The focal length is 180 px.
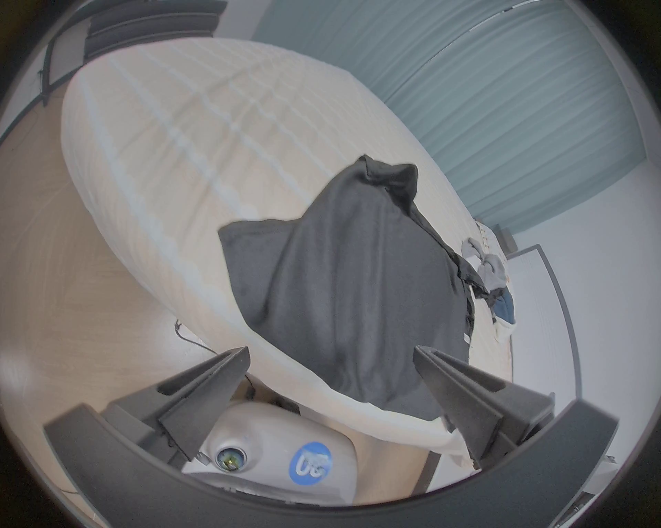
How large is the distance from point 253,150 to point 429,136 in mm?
1617

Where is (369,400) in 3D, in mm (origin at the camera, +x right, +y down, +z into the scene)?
(42, 145, 158)

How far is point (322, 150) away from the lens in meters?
0.262

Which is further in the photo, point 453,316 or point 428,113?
point 428,113

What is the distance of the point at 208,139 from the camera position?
0.152 m

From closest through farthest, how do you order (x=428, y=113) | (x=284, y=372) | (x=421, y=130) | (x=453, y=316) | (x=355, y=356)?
1. (x=284, y=372)
2. (x=355, y=356)
3. (x=453, y=316)
4. (x=428, y=113)
5. (x=421, y=130)

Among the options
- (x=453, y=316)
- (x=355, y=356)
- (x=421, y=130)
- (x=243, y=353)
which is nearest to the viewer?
(x=243, y=353)

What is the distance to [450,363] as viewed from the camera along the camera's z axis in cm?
6.6

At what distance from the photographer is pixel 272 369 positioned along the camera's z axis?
13.9 centimetres

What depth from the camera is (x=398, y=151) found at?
52.1 centimetres

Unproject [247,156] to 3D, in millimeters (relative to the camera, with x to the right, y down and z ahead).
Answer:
(-95, -124, 176)

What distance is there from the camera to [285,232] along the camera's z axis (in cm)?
16.5

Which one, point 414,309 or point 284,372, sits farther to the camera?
point 414,309

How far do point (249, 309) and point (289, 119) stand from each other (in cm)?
29.8

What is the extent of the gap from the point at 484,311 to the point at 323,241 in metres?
0.735

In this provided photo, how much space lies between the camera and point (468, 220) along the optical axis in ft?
3.072

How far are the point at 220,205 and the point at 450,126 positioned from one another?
171.4 centimetres

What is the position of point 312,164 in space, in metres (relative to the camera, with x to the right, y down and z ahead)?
(-0.024, -0.141, 0.234)

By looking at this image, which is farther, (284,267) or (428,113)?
(428,113)

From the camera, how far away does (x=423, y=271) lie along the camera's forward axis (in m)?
0.309

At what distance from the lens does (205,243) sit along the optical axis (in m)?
0.127

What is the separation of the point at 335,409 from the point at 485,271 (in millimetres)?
601

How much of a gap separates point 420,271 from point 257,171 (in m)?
0.298
